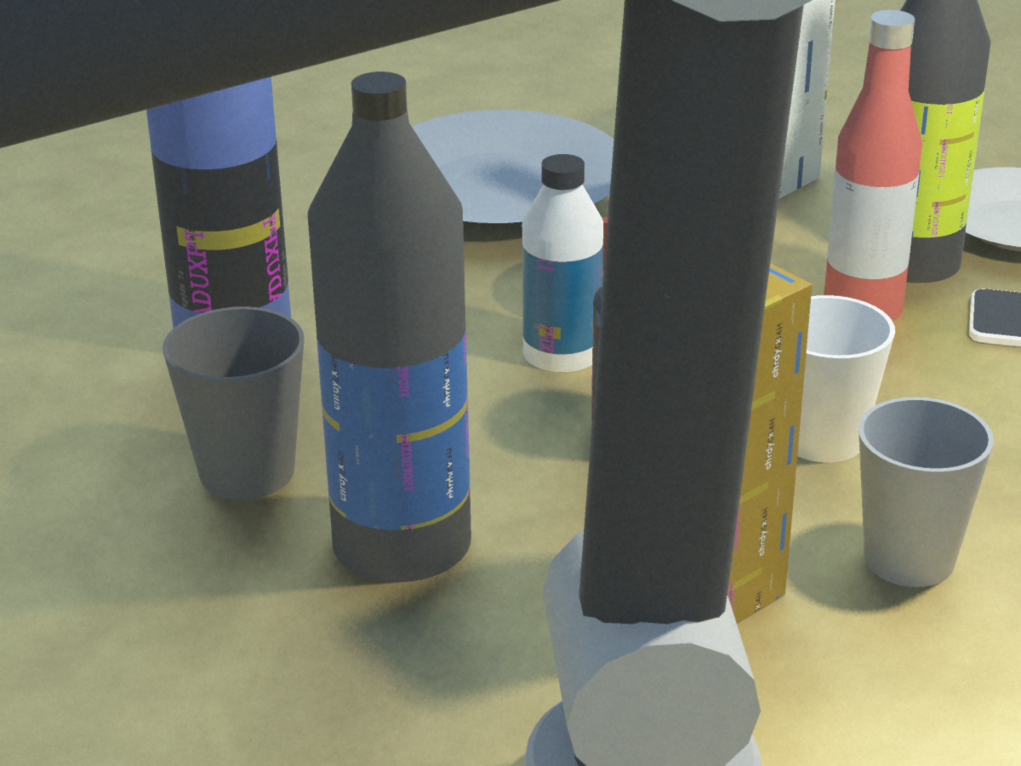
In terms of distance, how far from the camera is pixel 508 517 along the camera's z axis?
3.988 feet

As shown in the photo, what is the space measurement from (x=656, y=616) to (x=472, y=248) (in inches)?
26.66

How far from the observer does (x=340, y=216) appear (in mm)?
1041

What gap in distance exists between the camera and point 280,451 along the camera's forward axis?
1.225 meters

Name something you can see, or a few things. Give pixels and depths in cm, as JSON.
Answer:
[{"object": "bottle", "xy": [876, 175], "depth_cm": 134.8}]

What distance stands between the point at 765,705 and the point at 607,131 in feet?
2.503

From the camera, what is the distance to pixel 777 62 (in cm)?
75.2

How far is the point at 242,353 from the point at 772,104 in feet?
1.894

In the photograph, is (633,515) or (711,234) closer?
(711,234)

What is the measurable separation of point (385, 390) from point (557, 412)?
0.256 metres

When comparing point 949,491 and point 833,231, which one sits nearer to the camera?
point 949,491

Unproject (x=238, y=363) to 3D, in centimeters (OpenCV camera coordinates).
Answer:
(-18.1, -1.3, 125.9)

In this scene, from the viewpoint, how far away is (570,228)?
1.306m

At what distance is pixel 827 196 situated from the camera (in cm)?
159.4

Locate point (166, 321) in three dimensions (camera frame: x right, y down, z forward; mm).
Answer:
(-260, -47, 1430)

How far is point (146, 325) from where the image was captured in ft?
4.675

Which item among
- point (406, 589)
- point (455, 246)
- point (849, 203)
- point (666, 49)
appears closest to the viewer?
point (666, 49)

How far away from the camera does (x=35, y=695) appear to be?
3.533ft
